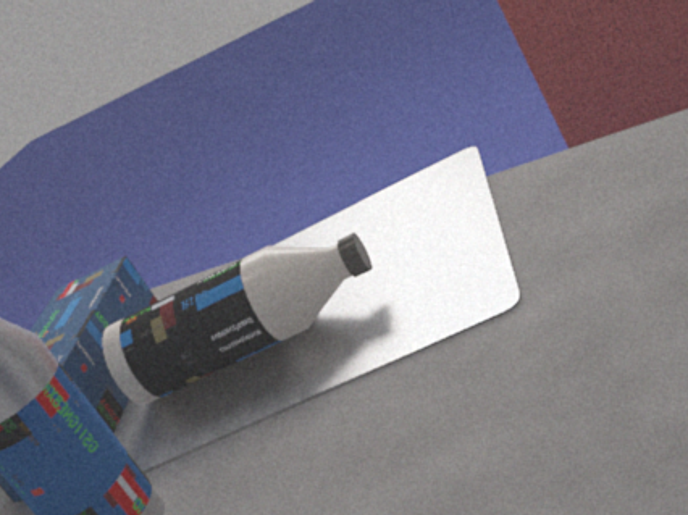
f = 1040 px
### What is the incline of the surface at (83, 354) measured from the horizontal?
about 90 deg

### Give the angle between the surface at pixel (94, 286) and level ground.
about 0 deg

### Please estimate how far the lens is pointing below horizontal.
about 22 deg

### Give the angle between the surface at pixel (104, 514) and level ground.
about 90 deg

